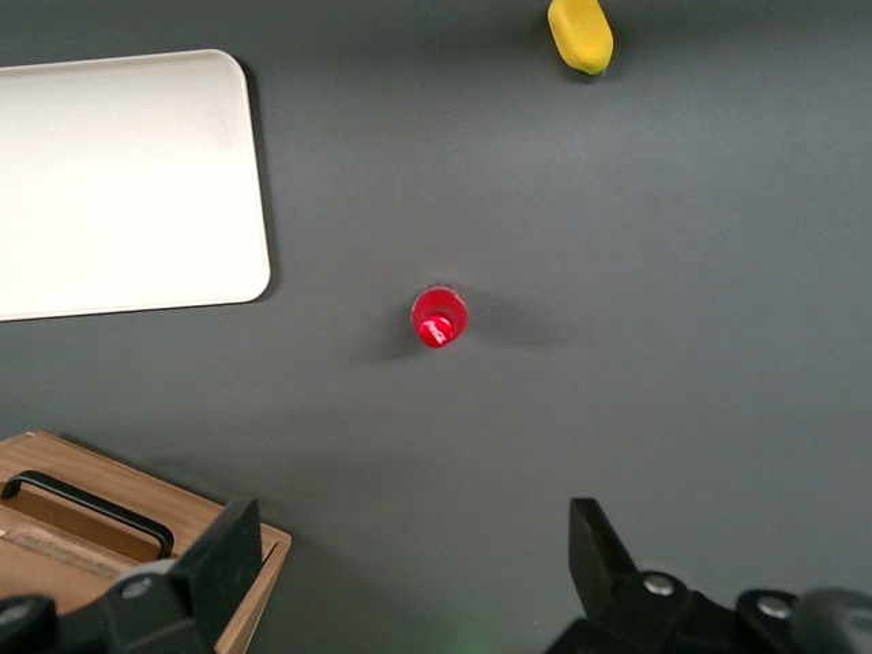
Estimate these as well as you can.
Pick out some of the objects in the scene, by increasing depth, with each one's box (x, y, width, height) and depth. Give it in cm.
- red bottle: [411, 285, 56, 64], 44.3 cm
- wooden box: [0, 432, 292, 222], 49.2 cm
- yellow fruit: [548, 0, 65, 75], 52.6 cm
- white tray: [0, 50, 270, 270], 58.7 cm

